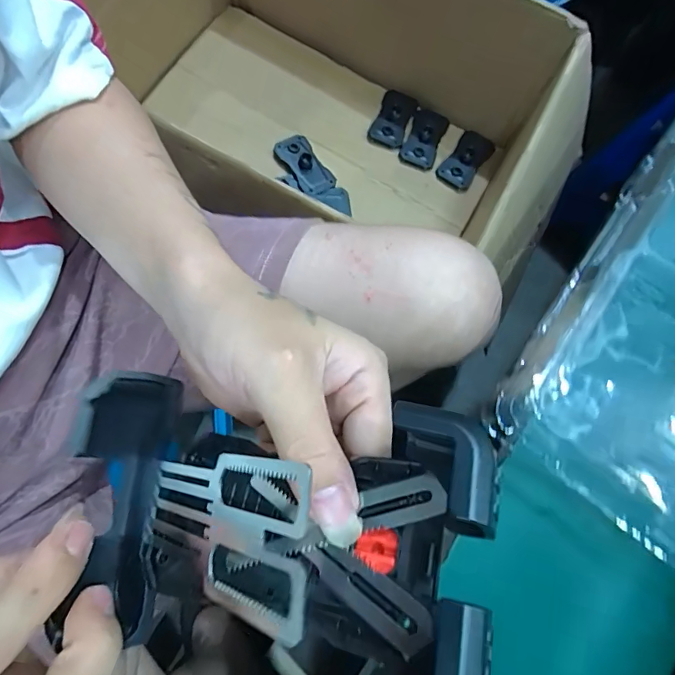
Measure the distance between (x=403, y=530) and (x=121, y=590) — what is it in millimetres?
112

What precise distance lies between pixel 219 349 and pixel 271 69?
2.531 feet

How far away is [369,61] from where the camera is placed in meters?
0.81

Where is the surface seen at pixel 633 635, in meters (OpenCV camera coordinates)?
(0.145, 0.146, 0.222)

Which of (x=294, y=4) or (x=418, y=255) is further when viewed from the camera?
(x=294, y=4)

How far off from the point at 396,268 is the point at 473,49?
1.853ft

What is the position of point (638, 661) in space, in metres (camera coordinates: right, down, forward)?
(0.146, 0.157, 0.220)

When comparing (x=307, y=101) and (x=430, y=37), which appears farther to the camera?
(x=307, y=101)

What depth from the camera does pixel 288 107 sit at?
2.487 ft

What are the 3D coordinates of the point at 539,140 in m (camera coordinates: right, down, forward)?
(0.230, -0.225, 0.517)

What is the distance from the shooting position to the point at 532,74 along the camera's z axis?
667mm

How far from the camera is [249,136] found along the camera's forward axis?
0.75 m

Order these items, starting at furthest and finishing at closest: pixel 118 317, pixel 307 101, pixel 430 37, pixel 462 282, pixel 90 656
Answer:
pixel 307 101 > pixel 430 37 > pixel 118 317 > pixel 462 282 > pixel 90 656

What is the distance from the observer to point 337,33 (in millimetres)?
788

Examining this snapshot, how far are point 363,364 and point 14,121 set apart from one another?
0.774 ft

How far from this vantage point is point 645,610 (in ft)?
0.74

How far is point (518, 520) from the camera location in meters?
0.24

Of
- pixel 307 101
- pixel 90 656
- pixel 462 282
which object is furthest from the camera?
pixel 307 101

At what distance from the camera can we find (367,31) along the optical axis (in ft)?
2.47

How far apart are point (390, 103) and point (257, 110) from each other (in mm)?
226

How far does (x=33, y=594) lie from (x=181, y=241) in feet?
0.46

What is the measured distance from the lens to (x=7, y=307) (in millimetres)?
286

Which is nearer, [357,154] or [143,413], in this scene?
[143,413]
